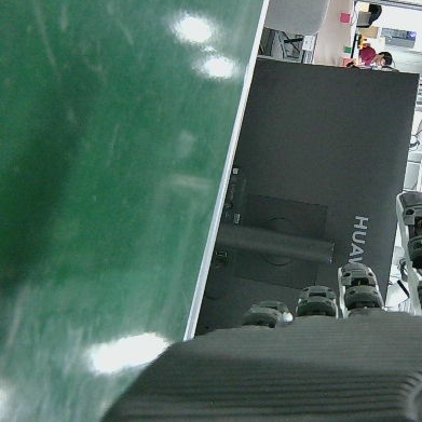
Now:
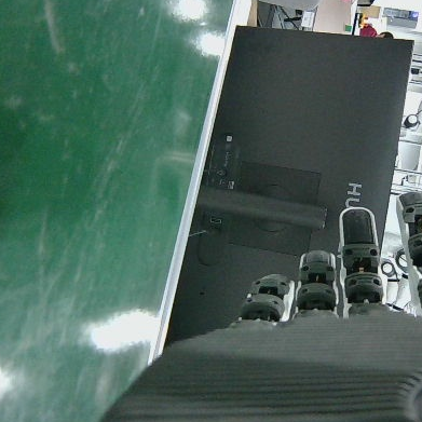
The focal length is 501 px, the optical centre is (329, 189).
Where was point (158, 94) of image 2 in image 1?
[183, 163]
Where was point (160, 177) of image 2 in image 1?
[182, 242]
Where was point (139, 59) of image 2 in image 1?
[168, 134]
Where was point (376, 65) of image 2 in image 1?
[382, 98]
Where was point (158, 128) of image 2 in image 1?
[182, 196]
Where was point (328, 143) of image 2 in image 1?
[335, 175]
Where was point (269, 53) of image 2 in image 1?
[275, 86]
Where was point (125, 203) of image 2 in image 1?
[151, 276]
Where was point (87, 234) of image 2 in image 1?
[116, 317]
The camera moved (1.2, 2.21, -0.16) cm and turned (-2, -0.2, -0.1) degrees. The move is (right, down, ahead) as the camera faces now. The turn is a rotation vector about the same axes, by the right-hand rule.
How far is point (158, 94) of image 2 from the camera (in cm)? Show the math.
Match in image 1: (183, 163)
Lens distortion: small
Corrected for the turn = (183, 163) rotated by (2, 0.2, 0.1) degrees = (185, 145)
Disparity in y = 145 - 94 = 51 px
Pixels from centre = 145 - 189 = -44 px
Depth = (focal length × move down - pixels from centre × move ahead) / disparity = (501 × 2.21 - (-44) × (-0.16)) / 51 = (1107.21 - 7.04) / 51 = 1100.17 / 51 = 21.6 cm
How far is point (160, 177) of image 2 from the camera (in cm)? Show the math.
Match in image 1: (182, 242)
Lens distortion: small
Corrected for the turn = (182, 242) rotated by (2, 0.2, 0.1) degrees = (184, 224)
Disparity in y = 224 - 177 = 47 px
Pixels from centre = 224 - 189 = 35 px
Depth = (focal length × move down - pixels from centre × move ahead) / disparity = (501 × 2.21 - 35 × (-0.16)) / 47 = (1107.21 - (-5.6)) / 47 = 1112.81 / 47 = 23.7 cm
